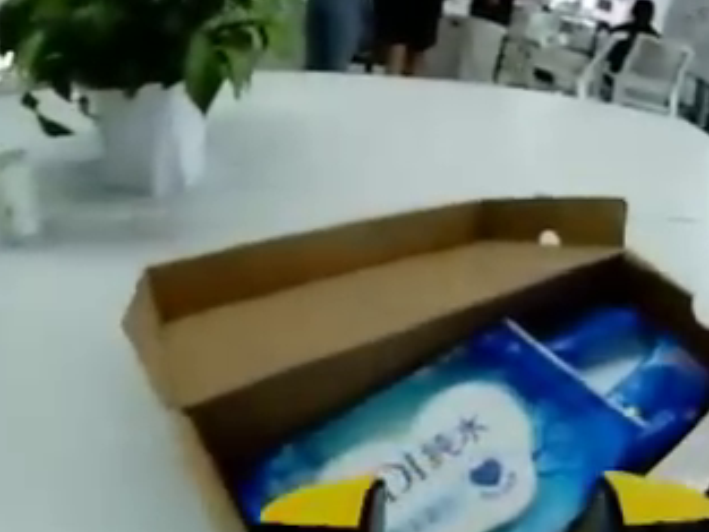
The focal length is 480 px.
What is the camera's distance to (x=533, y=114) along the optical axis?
864 mm

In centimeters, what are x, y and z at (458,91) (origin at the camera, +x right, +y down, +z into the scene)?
(20.4, -36.7, 94.4)

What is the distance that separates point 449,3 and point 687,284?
294.5 cm

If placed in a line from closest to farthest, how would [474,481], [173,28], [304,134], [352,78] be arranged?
[474,481] < [173,28] < [304,134] < [352,78]

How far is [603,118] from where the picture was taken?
911 mm

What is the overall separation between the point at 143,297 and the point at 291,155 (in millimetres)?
380

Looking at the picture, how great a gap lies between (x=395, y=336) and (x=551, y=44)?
4.55m

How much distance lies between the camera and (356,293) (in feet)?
1.01

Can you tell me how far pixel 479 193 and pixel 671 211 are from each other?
282 mm

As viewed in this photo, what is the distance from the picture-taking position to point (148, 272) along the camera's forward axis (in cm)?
30.6

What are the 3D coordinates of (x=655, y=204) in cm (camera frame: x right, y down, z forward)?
(40.6, -8.7, 55.9)

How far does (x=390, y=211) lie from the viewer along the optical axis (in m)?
0.50

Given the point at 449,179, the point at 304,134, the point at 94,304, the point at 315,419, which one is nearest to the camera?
the point at 315,419

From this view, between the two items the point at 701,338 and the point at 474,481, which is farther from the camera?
the point at 701,338

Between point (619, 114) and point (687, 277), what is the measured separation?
0.72 m

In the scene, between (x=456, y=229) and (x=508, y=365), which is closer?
(x=508, y=365)

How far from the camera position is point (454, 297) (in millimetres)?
254

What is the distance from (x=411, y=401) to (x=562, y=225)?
202mm

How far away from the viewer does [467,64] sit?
2760mm

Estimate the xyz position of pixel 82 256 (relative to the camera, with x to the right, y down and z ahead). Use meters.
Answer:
(-0.272, -0.009, 0.417)

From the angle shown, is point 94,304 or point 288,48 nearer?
point 94,304

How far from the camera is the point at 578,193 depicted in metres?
0.57

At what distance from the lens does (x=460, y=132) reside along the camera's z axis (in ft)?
2.38
